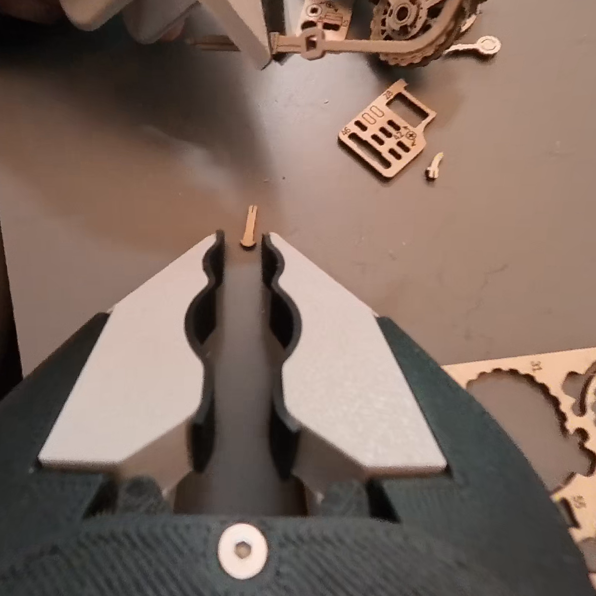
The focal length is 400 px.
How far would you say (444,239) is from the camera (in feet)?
0.520

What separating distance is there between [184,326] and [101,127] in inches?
4.95

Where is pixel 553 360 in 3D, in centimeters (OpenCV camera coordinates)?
(8.2, 1.9, 14.8)

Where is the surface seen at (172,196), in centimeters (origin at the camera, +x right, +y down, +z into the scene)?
(-5.2, -4.2, 15.8)

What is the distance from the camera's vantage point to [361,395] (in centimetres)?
7.9

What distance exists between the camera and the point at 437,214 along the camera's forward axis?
16.0 cm

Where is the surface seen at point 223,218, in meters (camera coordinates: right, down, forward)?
(-0.031, -0.032, 0.157)

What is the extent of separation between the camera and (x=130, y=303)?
93mm

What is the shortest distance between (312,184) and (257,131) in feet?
0.110

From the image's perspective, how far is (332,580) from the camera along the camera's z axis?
5.1cm

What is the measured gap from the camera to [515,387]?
149mm

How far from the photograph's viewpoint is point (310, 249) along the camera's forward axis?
0.511 ft

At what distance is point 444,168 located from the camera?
0.537 feet

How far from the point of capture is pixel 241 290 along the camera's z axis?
152 millimetres
